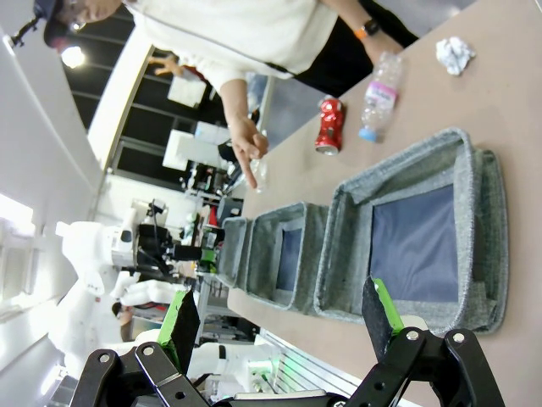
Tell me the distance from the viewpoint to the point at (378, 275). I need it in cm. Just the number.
46.5
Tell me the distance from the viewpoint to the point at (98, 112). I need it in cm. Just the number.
425.1
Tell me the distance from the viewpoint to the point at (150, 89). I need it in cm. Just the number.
465.9
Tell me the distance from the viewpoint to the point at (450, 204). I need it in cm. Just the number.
36.0
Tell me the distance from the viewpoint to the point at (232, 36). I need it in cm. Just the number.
68.4
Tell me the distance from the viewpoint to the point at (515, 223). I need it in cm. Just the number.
26.8
